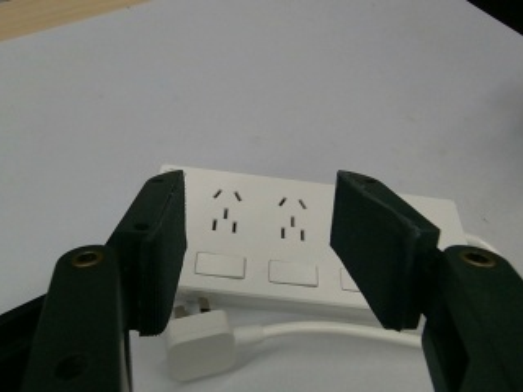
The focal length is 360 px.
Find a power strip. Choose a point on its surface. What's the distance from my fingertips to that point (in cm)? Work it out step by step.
Where the fingertips would meet: pixel (265, 219), depth ≈ 11.4 cm
Power strip: pixel (262, 263), depth ≈ 21.4 cm
Forward = object depth − fingertip depth = 21.4 − 11.4 = 10.0 cm
Right of the fingertips ≈ 0.7 cm
Down from the fingertips ≈ 3.3 cm
Total distance = √(forward² + right² + down²) = √(10.0² + 0.7² + 3.3²) = 10.6 cm
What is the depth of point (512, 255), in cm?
26.1
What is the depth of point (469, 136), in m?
0.324
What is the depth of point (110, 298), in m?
0.062
